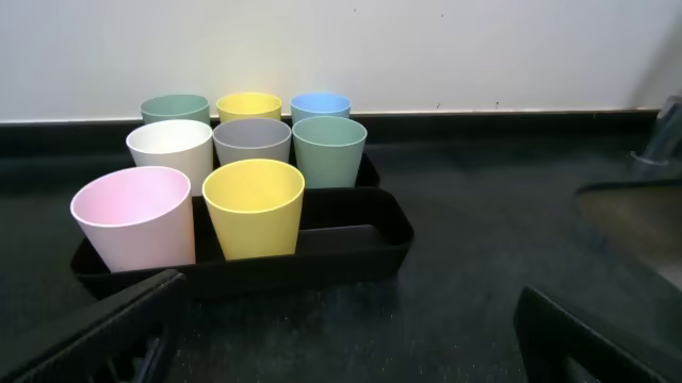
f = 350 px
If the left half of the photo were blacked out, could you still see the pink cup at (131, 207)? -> No.
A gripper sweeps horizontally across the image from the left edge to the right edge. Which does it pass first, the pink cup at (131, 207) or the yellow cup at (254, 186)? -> The pink cup.
